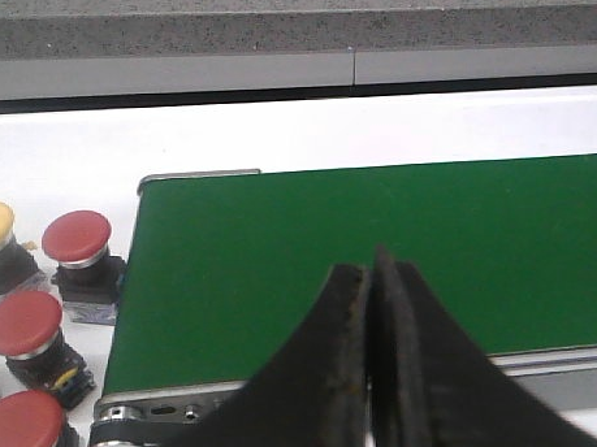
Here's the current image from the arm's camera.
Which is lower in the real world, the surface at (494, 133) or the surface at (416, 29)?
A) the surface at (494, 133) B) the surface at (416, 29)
A)
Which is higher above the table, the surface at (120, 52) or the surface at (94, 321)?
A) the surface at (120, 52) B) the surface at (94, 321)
A)
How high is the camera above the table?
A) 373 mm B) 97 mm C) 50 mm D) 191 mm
A)
